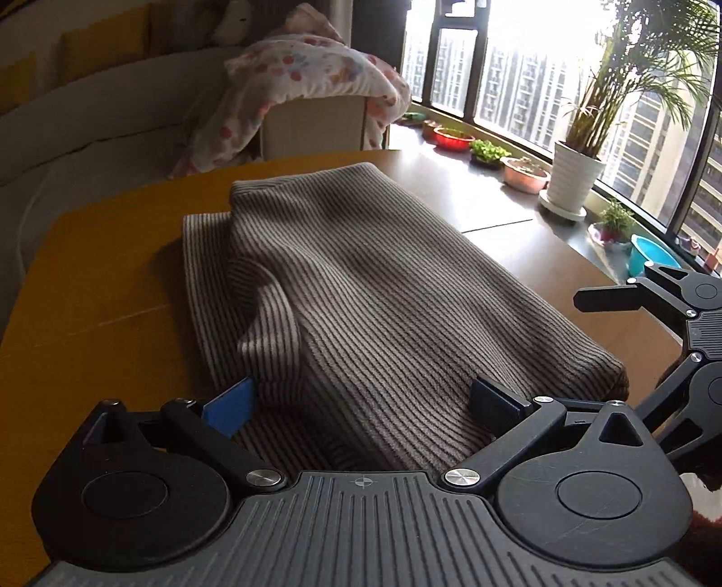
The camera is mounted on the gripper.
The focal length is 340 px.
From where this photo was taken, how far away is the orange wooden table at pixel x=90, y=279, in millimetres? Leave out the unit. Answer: 232
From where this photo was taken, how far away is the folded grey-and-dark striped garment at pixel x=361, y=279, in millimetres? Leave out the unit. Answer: 211
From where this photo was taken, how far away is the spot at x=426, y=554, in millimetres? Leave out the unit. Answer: 40
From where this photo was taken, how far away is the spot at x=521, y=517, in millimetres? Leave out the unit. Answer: 45
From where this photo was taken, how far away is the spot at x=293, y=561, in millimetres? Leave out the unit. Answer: 38
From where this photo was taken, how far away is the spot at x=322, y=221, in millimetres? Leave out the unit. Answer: 261
